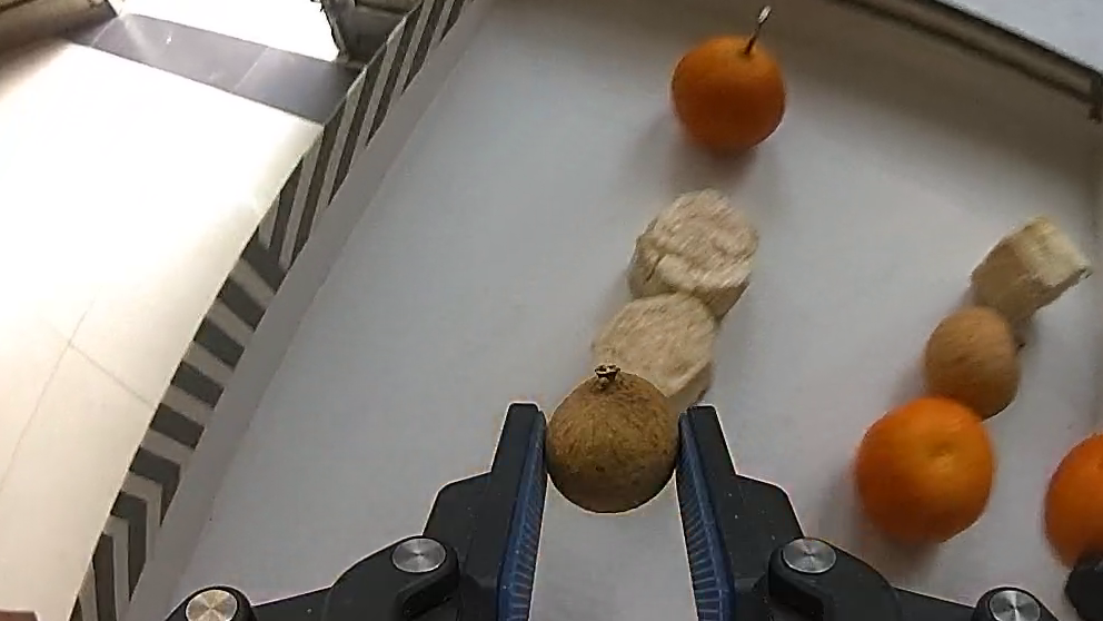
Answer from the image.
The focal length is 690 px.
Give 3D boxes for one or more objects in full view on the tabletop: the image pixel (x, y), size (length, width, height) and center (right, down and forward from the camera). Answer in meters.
1. beige round food slice: [702, 246]; [0.030, 0.026, 0.017]; [0.036, -0.012, 0.167] m

